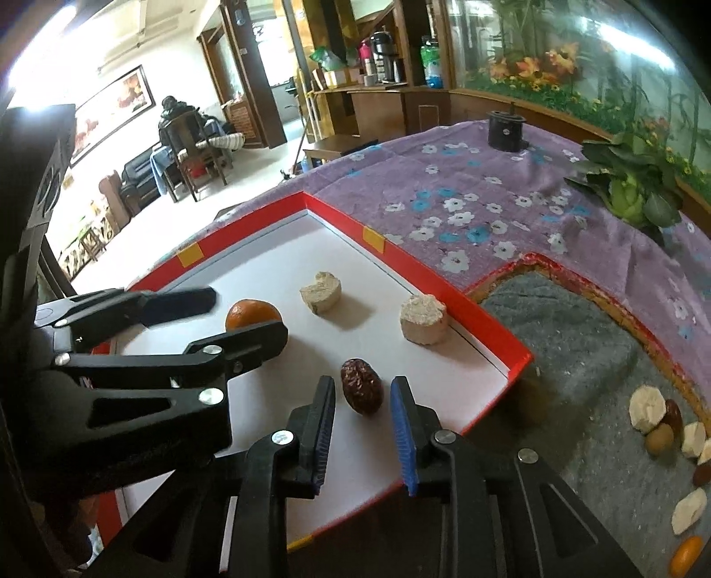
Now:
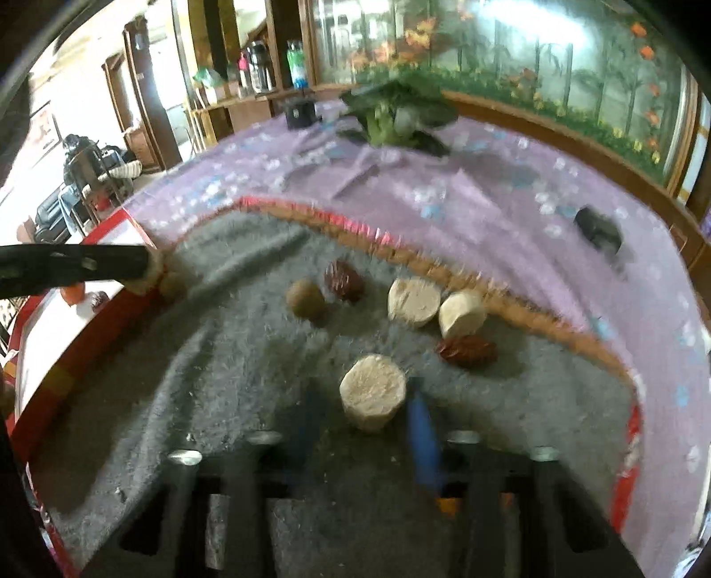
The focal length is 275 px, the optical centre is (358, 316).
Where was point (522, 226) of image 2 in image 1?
out of view
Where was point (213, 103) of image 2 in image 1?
[333, 87]
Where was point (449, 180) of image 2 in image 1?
[682, 289]
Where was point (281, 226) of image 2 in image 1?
[610, 327]
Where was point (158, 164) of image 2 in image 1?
[261, 140]
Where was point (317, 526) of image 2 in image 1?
out of view
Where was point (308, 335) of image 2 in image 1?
[646, 467]
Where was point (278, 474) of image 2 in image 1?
on the gripper
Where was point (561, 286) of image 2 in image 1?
out of view
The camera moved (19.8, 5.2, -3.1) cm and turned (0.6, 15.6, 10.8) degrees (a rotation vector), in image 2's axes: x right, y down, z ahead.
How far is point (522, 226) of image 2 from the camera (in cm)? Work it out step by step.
Same point in image 1: out of view, so can't triangulate
Estimated depth ≈ 21.2 cm
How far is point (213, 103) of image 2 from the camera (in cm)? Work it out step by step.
Same point in image 1: (333, 87)
Lens distortion: too large to triangulate
Estimated depth ≈ 127.3 cm
